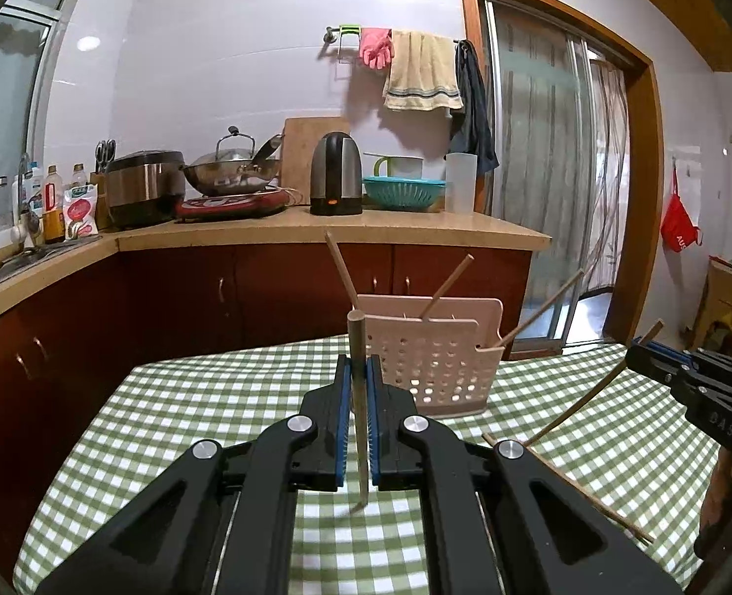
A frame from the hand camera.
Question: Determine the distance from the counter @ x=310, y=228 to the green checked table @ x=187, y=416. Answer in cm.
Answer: 43.6cm

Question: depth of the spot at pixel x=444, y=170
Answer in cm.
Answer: 112.9cm

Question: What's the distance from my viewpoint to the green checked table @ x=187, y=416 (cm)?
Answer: 33.5cm

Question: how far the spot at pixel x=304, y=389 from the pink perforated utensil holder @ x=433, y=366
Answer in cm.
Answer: 19.1cm

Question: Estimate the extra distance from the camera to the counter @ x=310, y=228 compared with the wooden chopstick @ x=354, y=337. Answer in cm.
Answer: 50.6cm

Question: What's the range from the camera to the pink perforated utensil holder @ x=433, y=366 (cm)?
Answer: 33.7cm

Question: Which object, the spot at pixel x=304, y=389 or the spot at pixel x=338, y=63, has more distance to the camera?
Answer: the spot at pixel x=338, y=63

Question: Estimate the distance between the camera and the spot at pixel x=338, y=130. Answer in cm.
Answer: 102.4cm

